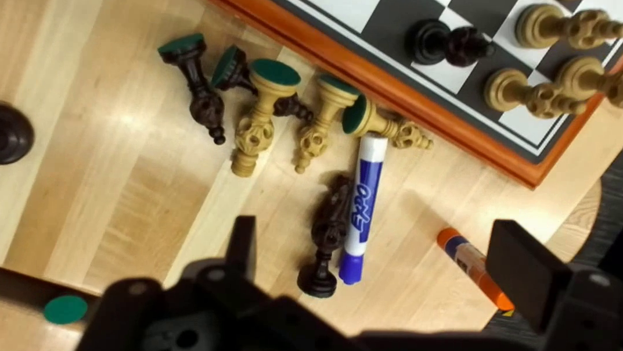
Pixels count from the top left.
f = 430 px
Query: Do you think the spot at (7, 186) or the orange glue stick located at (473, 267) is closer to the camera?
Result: The spot at (7, 186).
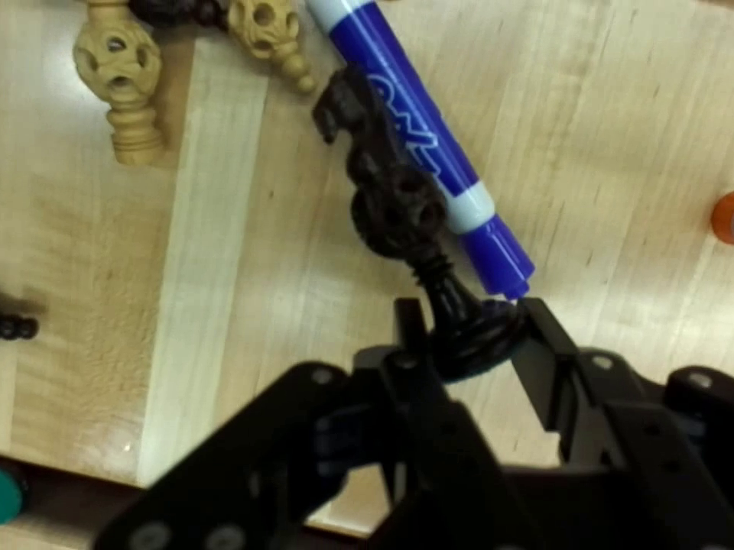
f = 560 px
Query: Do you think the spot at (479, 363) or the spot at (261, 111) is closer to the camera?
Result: The spot at (479, 363).
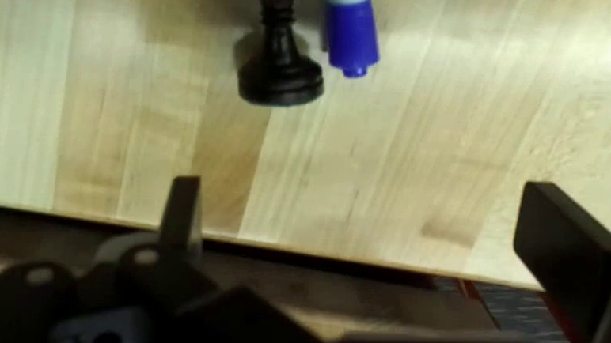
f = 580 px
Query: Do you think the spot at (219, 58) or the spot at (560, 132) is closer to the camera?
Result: The spot at (219, 58).
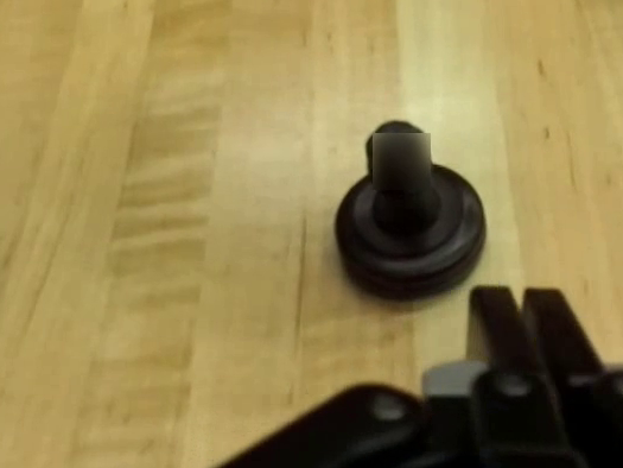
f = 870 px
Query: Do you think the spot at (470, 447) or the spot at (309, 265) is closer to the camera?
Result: The spot at (470, 447).
